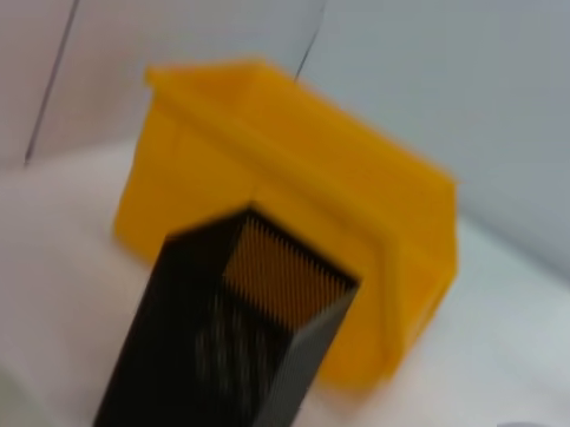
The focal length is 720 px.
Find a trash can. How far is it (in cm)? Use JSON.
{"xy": [312, 181], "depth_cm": 41.3}
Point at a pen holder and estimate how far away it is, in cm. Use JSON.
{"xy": [222, 334], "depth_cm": 30.4}
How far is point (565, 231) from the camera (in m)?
0.802
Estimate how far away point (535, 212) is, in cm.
81.0
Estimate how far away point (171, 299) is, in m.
0.312
